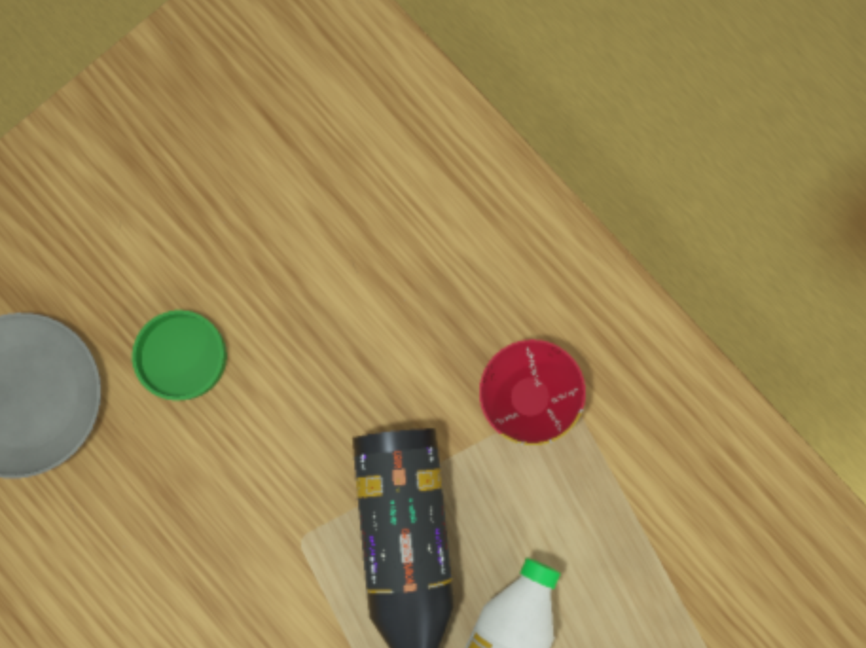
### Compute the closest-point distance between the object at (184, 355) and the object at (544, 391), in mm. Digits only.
215

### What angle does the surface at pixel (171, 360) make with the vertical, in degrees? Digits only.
90

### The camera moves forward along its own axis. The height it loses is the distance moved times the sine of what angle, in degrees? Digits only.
79

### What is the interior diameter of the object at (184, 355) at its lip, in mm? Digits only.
69

